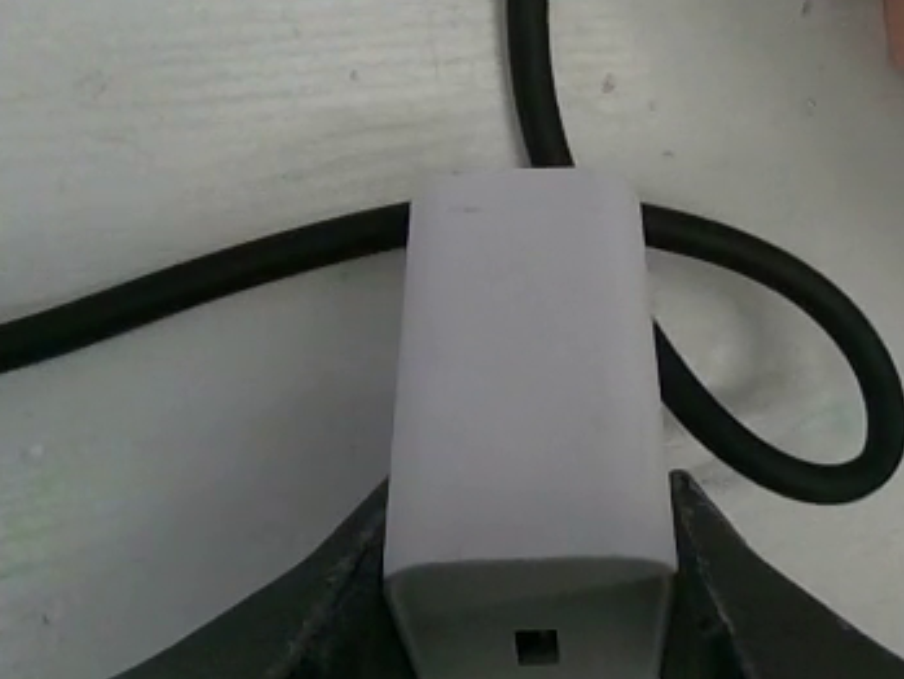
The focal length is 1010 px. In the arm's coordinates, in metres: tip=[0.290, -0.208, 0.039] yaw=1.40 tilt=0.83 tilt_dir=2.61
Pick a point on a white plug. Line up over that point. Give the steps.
White plug: at (527, 506)
Spot straight below the gripper: (492, 448)
Gap right in the image ≈ -0.016 m (measured parallel to the ground, though from here the point appears right of the landing spot)
Gap up in the image ≈ 0.009 m (measured parallel to the ground, though from here the point appears below the landing spot)
Image right, in the arm's axes = (cos(yaw), sin(yaw)) = (cos(1.40), sin(1.40)) = (0.170, 0.985)
Image up, in the arm's axes = (-sin(yaw), cos(yaw)) = (-0.985, 0.170)
Move = gap right × image right + gap up × image up = -0.016 × (0.170, 0.985) + 0.009 × (-0.985, 0.170) = (-0.012, -0.014) m
Target = tip + move = (0.290, -0.208) + (-0.012, -0.014) = (0.278, -0.222) m
Length of the move = √((-0.012)² + (-0.014)²) = 0.018 m
Lined up already (within 0.02 m)? 0.018 < 0.02, so yes
